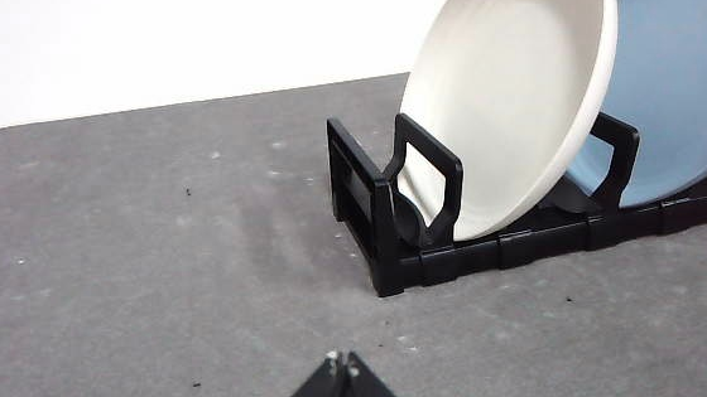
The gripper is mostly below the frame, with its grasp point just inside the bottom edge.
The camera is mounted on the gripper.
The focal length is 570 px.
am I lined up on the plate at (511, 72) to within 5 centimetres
nope
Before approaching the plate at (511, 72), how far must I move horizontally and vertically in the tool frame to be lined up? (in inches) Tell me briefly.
You'd move 4.4 inches right and 2.1 inches up.
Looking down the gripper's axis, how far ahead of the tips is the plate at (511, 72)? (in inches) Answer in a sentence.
The plate at (511, 72) lies ahead of the gripper tips, along the gripper axis, by 11.7 inches.
